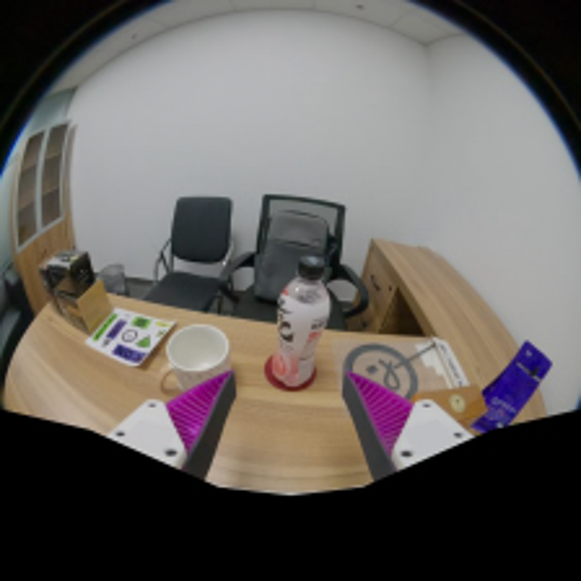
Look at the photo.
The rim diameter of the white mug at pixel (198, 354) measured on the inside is 8.4 cm.
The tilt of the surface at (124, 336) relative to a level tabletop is 1 degree.
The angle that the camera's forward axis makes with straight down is 58 degrees.
